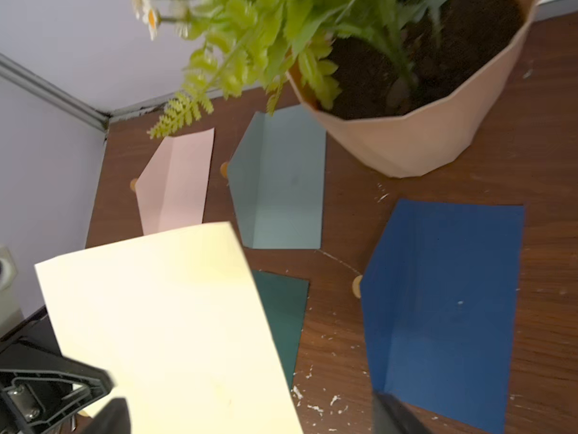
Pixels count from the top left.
For my depth test, please say which of the surface at x=5, y=145 and the surface at x=550, y=203 is the farther object. -> surface at x=5, y=145
What's the range from the camera to the surface at x=509, y=305 (millimetres)? -> 380
Need depth of the surface at x=115, y=106 from the camera. Answer in millimetres. -> 714
